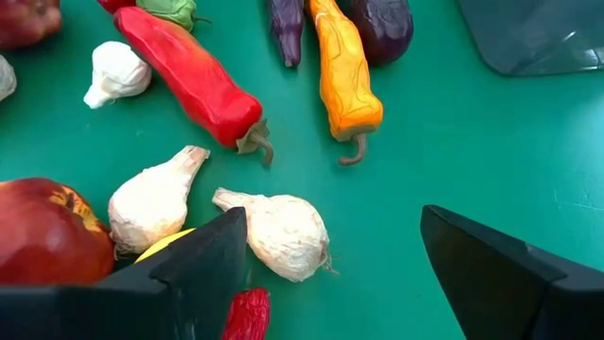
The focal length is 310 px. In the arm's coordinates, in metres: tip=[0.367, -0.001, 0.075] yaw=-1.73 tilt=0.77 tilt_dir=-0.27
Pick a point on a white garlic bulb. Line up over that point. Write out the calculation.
White garlic bulb: at (278, 231)
Where the gripper would land: (312, 245)
Gap right in the picture ≈ -0.017 m
Gap up in the picture ≈ 0.006 m
Picture right, in the arm's axes = (cos(yaw), sin(yaw)) = (cos(-1.73), sin(-1.73)) = (-0.159, -0.987)
Picture up, in the arm's axes = (-sin(yaw), cos(yaw)) = (0.987, -0.159)
Move = gap right × picture right + gap up × picture up = -0.017 × (-0.159, -0.987) + 0.006 × (0.987, -0.159) = (0.009, 0.016) m
Target = tip + move = (0.367, -0.001) + (0.009, 0.016) = (0.376, 0.015) m
Distance to move = √(0.009² + 0.016²) = 0.018 m
Lined up before moving (within 0.02 m)? 0.018 < 0.02, so yes
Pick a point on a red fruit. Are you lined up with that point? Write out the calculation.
Red fruit: at (47, 237)
Where the gripper would land: (312, 245)
Gap right in the picture ≈ -0.106 m
Gap up in the picture ≈ -0.004 m
Picture right, in the arm's axes = (cos(yaw), sin(yaw)) = (cos(-1.73), sin(-1.73)) = (-0.159, -0.987)
Picture up, in the arm's axes = (-sin(yaw), cos(yaw)) = (0.987, -0.159)
Move = gap right × picture right + gap up × picture up = -0.106 × (-0.159, -0.987) + (-0.004) × (0.987, -0.159) = (0.013, 0.105) m
Target = tip + move = (0.367, -0.001) + (0.013, 0.105) = (0.380, 0.104) m
Distance to move = √(0.013² + 0.105²) = 0.106 m
Lined up (within 0.02 m)? 0.106 ≥ 0.02, so no
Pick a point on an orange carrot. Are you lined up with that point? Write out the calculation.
Orange carrot: at (344, 79)
Where the gripper would land: (312, 245)
Gap right in the picture ≈ 0.022 m
Gap up in the picture ≈ 0.107 m
Picture right, in the arm's axes = (cos(yaw), sin(yaw)) = (cos(-1.73), sin(-1.73)) = (-0.159, -0.987)
Picture up, in the arm's axes = (-sin(yaw), cos(yaw)) = (0.987, -0.159)
Move = gap right × picture right + gap up × picture up = 0.022 × (-0.159, -0.987) + 0.107 × (0.987, -0.159) = (0.102, -0.039) m
Target = tip + move = (0.367, -0.001) + (0.102, -0.039) = (0.469, -0.040) m
Distance to move = √(0.102² + (-0.039)²) = 0.109 m
Lined up (within 0.02 m)? 0.109 ≥ 0.02, so no
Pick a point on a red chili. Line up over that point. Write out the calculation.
Red chili: at (190, 76)
Where the gripper would land: (312, 245)
Gap right in the picture ≈ -0.074 m
Gap up in the picture ≈ 0.102 m
Picture right, in the arm's axes = (cos(yaw), sin(yaw)) = (cos(-1.73), sin(-1.73)) = (-0.159, -0.987)
Picture up, in the arm's axes = (-sin(yaw), cos(yaw)) = (0.987, -0.159)
Move = gap right × picture right + gap up × picture up = -0.074 × (-0.159, -0.987) + 0.102 × (0.987, -0.159) = (0.112, 0.057) m
Target = tip + move = (0.367, -0.001) + (0.112, 0.057) = (0.479, 0.056) m
Distance to move = √(0.112² + 0.057²) = 0.126 m
Lined up before moving (within 0.02 m)? 0.126 ≥ 0.02, so no
